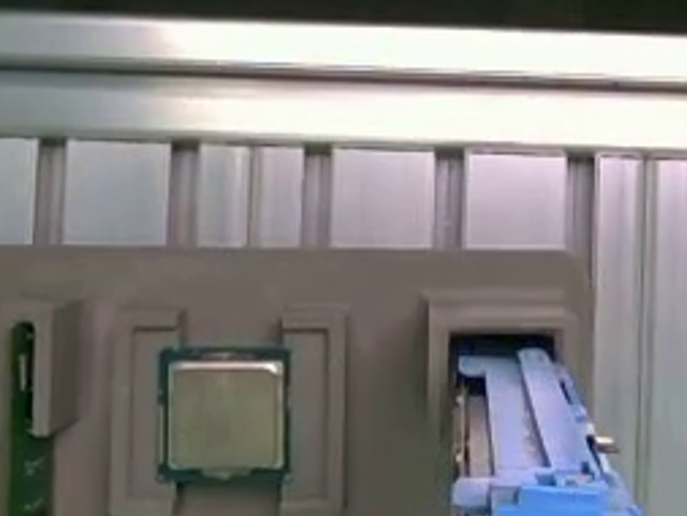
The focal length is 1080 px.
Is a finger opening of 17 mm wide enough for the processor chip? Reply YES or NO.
NO.
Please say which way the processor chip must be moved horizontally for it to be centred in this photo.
Right.
